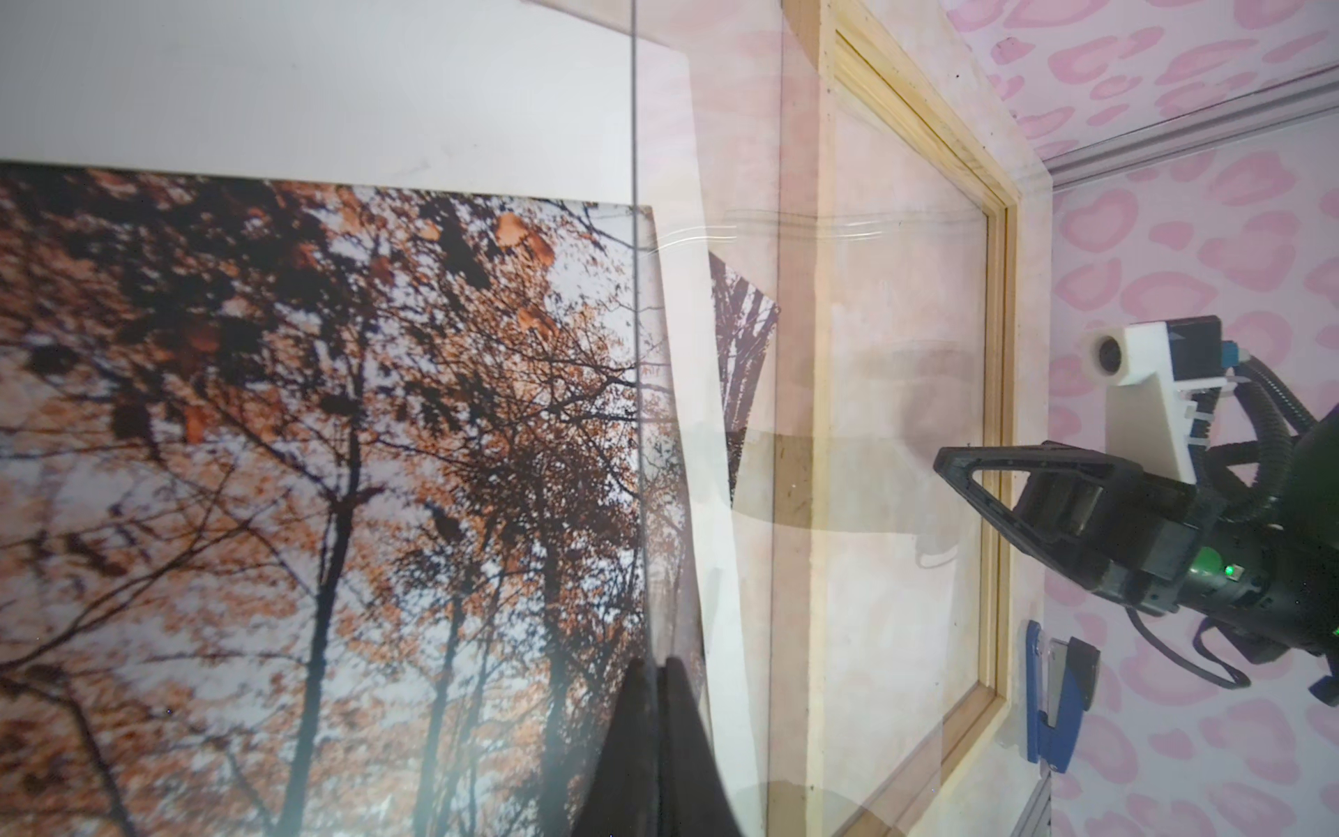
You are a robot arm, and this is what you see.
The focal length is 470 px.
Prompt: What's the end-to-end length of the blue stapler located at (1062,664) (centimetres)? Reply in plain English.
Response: From one end to the other, the blue stapler located at (1062,664) is roughly 13.8 centimetres.

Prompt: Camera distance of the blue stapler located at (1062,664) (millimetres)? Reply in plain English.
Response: Looking through the camera, the blue stapler located at (1062,664) is about 514 millimetres away.

